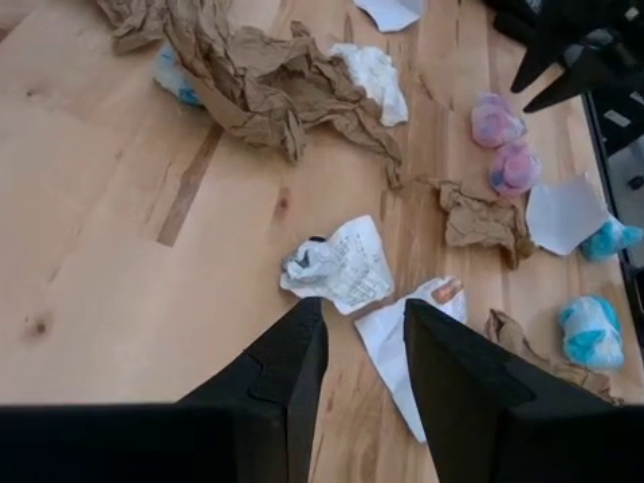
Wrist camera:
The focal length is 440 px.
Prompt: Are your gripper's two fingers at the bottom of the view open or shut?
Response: They are open, with a gap between them.

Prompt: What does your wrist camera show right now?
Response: Your gripper is above a wooden surface scattered with crumpled brown paper, white paper pieces, and pink and blue-and-white wads, with another dark gripper-like shape at the top right.

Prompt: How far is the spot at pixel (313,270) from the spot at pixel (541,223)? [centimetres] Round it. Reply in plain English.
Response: About 23 cm, straight-line.

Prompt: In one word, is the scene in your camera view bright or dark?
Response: Bright

